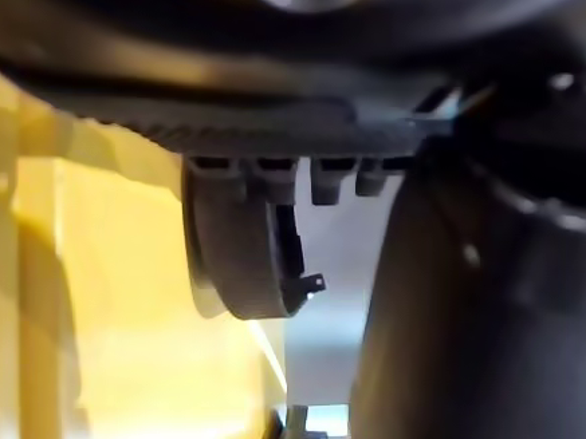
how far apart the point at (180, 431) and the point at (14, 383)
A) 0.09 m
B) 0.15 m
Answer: A
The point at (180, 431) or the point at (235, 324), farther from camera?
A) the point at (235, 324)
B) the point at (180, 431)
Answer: A
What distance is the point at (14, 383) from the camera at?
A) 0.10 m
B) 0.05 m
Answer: A
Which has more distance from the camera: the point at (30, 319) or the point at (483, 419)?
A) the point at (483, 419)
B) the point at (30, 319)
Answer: B
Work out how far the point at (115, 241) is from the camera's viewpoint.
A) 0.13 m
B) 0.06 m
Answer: A
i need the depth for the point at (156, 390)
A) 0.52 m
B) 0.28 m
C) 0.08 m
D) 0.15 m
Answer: D
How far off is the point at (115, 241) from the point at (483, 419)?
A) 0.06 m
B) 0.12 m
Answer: B
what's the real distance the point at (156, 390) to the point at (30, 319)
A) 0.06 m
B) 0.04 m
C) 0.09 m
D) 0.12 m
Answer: A
